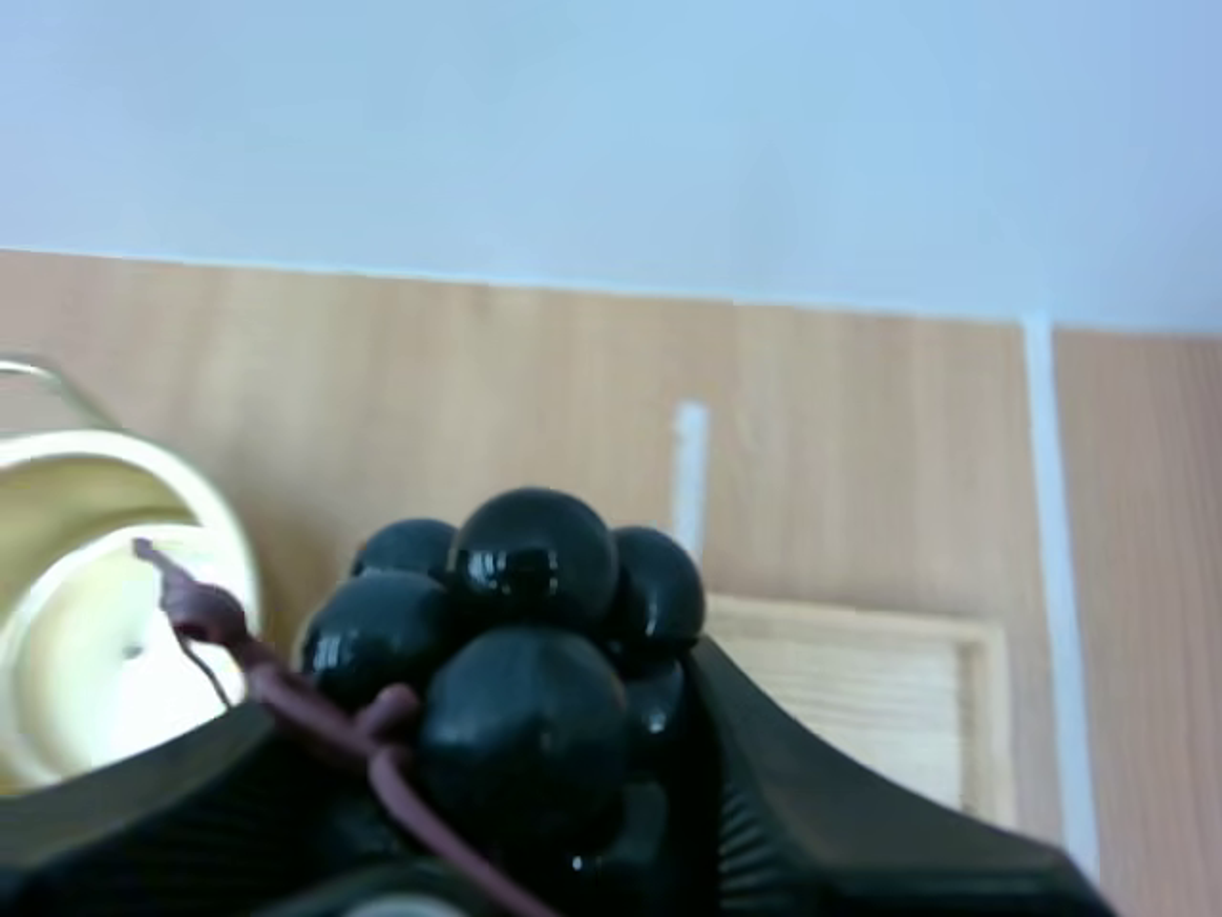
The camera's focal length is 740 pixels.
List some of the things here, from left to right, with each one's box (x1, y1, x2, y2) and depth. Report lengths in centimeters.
1. gold metal pot: [0, 355, 260, 795], 31.7 cm
2. wooden tray: [706, 596, 1016, 825], 29.8 cm

